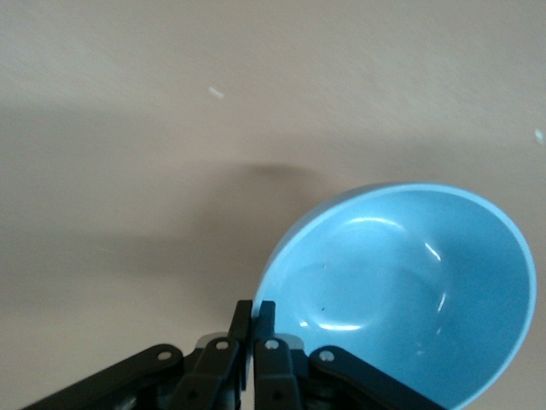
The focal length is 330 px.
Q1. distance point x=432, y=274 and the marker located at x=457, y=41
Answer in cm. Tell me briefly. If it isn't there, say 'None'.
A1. None

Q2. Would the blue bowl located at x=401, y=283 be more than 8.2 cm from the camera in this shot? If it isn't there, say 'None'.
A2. yes

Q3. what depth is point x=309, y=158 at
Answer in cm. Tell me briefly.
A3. The z-distance from the camera to point x=309, y=158 is 22.6 cm.

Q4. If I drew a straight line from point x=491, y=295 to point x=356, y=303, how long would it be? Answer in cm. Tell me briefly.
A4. Straight-line distance, point x=491, y=295 to point x=356, y=303: 6.8 cm.

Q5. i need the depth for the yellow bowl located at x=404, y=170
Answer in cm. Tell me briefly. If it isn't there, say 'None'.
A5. None

